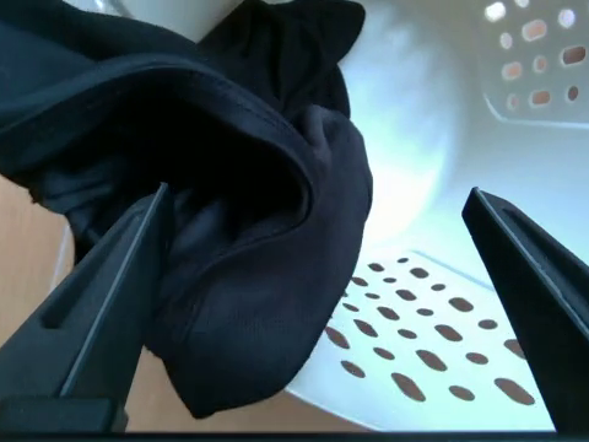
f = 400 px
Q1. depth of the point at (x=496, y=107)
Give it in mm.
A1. around 426mm

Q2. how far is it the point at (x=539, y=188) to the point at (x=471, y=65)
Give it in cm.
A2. around 16.8cm

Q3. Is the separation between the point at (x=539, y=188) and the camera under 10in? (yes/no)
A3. no

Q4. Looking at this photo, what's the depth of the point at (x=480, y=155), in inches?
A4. around 17.1in

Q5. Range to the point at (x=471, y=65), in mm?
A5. around 440mm

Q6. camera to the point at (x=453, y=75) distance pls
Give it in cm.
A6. around 45.7cm

